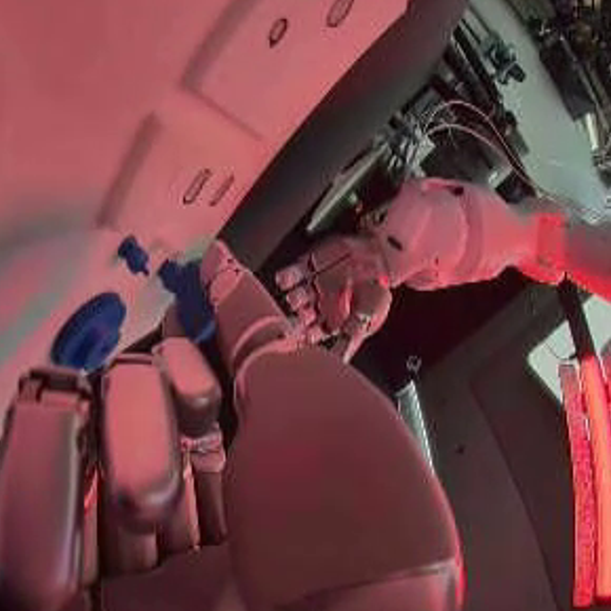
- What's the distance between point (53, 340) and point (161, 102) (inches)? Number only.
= 5.3
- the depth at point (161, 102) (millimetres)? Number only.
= 100
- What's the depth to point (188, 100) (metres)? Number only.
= 0.113
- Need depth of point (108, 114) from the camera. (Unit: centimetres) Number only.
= 8.0
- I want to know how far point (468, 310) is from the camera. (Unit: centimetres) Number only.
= 261.3
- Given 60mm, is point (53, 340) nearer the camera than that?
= No.
